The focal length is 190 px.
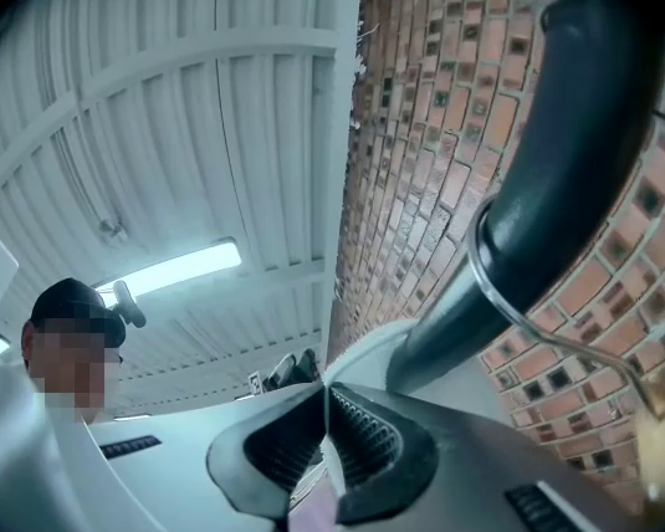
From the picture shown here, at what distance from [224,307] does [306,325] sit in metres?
1.22

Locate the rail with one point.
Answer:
(558, 132)

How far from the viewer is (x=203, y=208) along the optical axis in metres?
1.15

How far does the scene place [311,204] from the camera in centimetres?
148.8

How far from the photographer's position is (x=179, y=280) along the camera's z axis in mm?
966

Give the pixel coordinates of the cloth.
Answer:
[359, 349]

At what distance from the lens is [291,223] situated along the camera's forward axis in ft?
5.01

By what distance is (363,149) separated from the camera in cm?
75.5

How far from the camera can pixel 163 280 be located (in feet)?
3.00

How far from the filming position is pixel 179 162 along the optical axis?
2.999 feet

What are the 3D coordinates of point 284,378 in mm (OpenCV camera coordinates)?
(-108, 247, 360)

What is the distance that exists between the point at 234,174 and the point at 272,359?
103.94 inches

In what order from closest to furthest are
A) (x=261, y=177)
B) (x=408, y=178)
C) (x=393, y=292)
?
(x=408, y=178), (x=393, y=292), (x=261, y=177)

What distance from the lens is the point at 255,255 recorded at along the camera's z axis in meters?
1.58

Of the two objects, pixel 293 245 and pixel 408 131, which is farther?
pixel 293 245

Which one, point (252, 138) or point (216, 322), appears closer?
point (252, 138)

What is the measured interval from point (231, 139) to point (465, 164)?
4.011ft

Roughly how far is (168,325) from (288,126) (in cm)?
223.1

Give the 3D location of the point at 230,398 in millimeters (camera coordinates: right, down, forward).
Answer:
(-2198, 2773, 3083)
